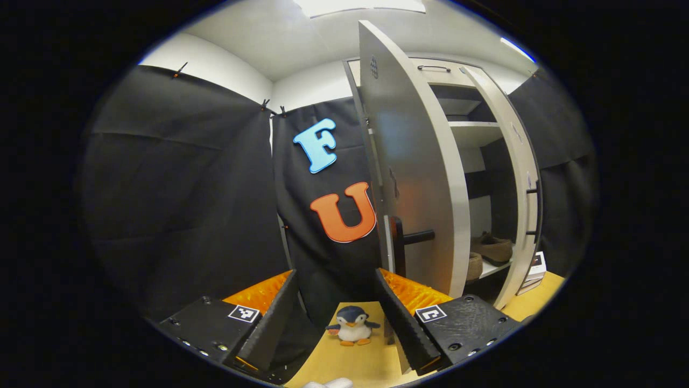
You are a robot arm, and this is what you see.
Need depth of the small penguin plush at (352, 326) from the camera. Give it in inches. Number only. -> 15.8
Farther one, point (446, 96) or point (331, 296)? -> point (331, 296)
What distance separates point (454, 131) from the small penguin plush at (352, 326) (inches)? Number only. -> 27.7
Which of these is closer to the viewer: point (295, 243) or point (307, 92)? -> point (295, 243)
